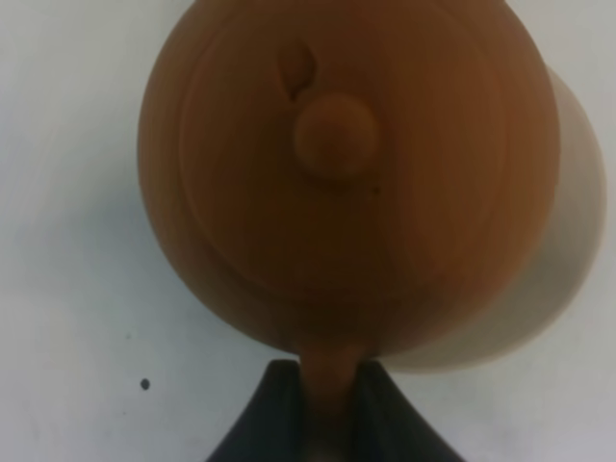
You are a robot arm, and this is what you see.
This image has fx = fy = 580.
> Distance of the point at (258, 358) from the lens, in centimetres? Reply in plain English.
Along the camera's viewing axis, the point at (258, 358) is 19.6 cm out.
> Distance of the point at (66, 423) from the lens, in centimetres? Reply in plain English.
Along the camera's viewing axis, the point at (66, 423) is 20.4 cm out.
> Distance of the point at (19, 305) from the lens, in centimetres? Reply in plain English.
Along the camera's viewing axis, the point at (19, 305) is 20.9 cm out.
